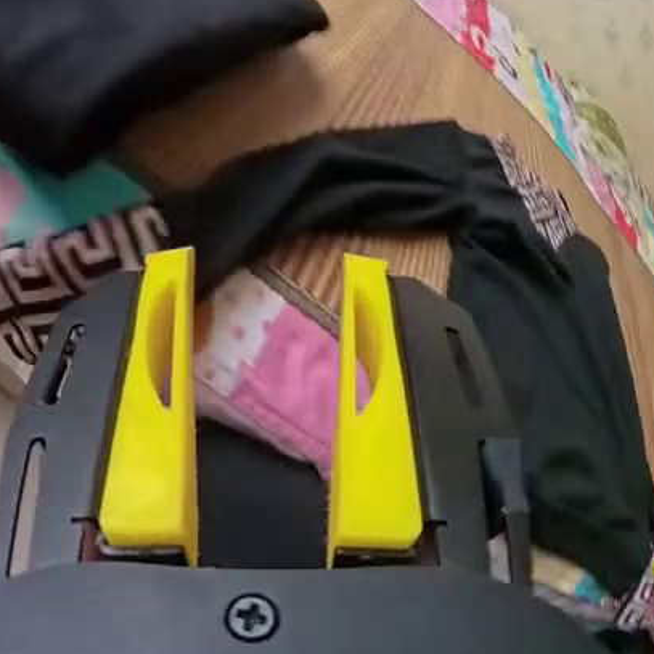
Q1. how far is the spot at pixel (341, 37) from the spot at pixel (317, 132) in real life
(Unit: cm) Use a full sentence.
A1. The direct distance between the spot at pixel (317, 132) and the spot at pixel (341, 37) works out to 23.8 cm.

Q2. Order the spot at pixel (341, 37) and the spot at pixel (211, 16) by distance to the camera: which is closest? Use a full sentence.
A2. Measured from the camera, the closer of the spot at pixel (341, 37) and the spot at pixel (211, 16) is the spot at pixel (211, 16).

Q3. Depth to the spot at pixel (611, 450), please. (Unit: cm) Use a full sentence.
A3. Along the camera's viewing axis, the spot at pixel (611, 450) is 50.7 cm out.

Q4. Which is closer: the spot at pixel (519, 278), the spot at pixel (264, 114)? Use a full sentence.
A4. In this photo, of the spot at pixel (519, 278) and the spot at pixel (264, 114), the one closer to the camera is the spot at pixel (264, 114).

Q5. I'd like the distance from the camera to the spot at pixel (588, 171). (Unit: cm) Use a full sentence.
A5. The camera depth at the spot at pixel (588, 171) is 112.8 cm.

